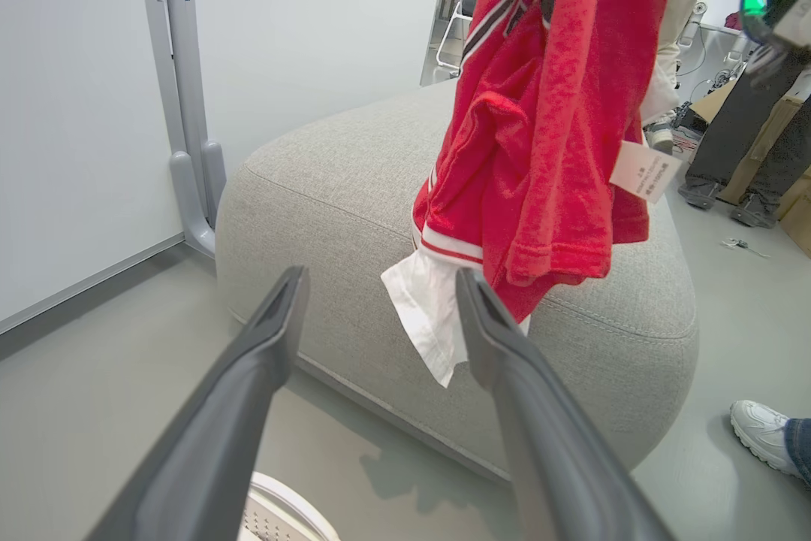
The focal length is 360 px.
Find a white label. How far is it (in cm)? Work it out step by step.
Location: (645, 173)
Opposite edges: (618, 155), (669, 182)
Span in the image = sqrt((669 - 618)^2 + (182 - 155)^2) = 58 px
True span ≈ 3.1 cm
Distance = focal length * true span / span in the image = 360 * 3.1 / 58 = 19.2 cm
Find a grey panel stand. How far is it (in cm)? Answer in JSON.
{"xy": [191, 188], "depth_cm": 69.8}
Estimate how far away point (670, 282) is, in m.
0.34
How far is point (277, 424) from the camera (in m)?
0.54
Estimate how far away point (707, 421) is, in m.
0.65
